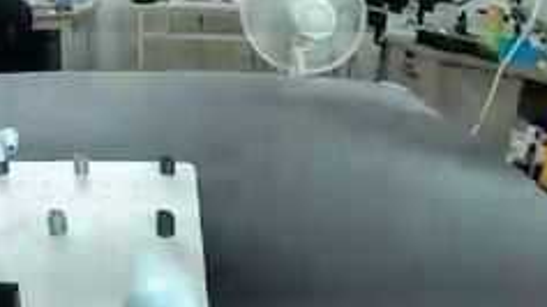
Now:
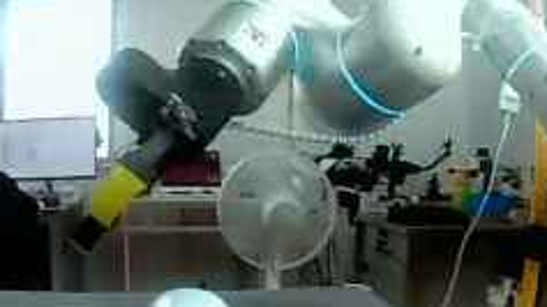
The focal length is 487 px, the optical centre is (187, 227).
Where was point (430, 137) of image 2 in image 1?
out of view
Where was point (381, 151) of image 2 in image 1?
out of view
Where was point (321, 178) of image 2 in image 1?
out of view
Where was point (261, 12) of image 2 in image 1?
out of view
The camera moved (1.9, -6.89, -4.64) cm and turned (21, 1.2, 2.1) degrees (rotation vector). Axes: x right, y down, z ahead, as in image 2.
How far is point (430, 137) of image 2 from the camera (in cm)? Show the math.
In image 1: out of view, so can't triangulate
Depth by eye ≈ 279.0 cm
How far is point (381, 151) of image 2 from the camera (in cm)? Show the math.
In image 1: out of view, so can't triangulate
Depth by eye ≈ 184.1 cm
